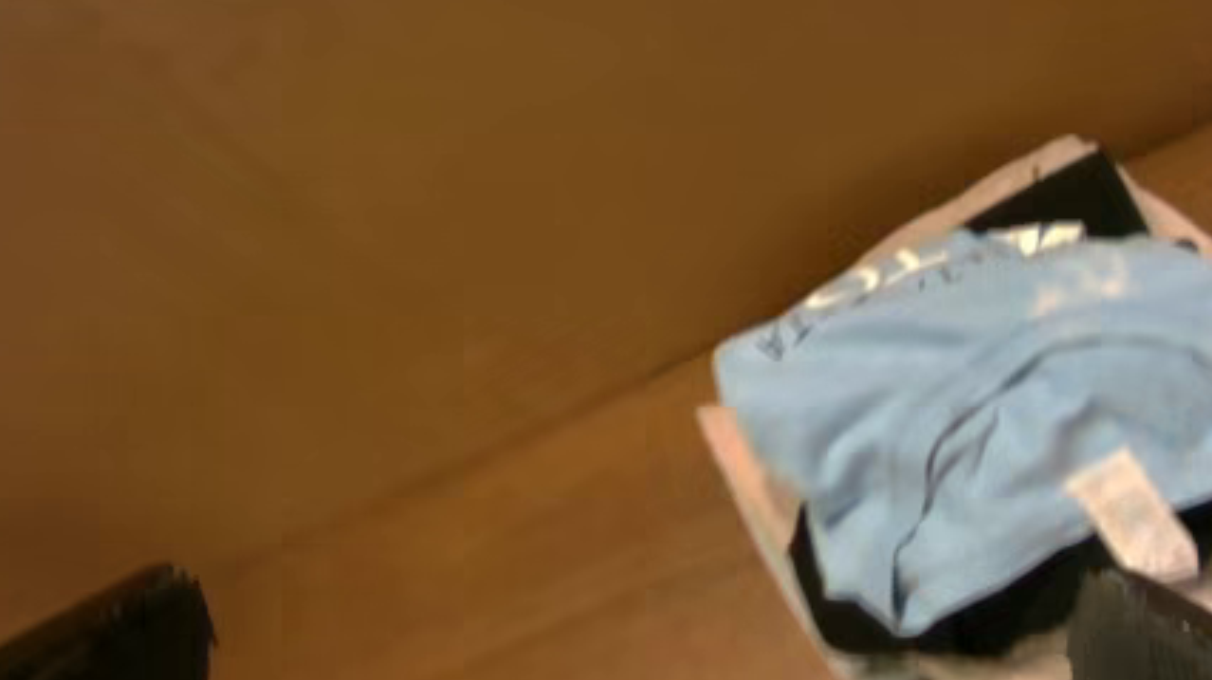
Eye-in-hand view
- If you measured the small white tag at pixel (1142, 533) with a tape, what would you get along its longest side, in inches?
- I'd put the small white tag at pixel (1142, 533) at 2 inches.
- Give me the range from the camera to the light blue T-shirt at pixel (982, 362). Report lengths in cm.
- Roughly 39 centimetres from the viewpoint.
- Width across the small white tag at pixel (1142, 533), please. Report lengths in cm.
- I'd estimate 3 centimetres.
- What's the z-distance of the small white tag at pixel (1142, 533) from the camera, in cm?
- The camera is 37 centimetres from the small white tag at pixel (1142, 533).
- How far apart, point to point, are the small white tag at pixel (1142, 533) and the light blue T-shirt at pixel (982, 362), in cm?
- About 9 centimetres apart.
